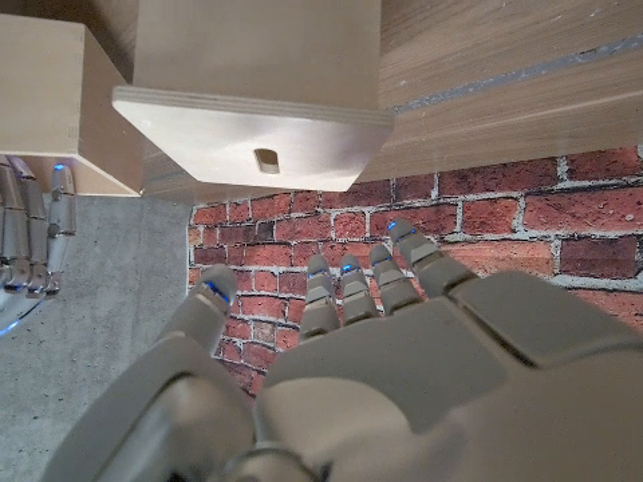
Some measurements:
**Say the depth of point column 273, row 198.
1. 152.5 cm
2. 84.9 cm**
2. 84.9 cm

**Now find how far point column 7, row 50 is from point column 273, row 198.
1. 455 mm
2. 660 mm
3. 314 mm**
2. 660 mm

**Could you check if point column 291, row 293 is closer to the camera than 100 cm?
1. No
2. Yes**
2. Yes

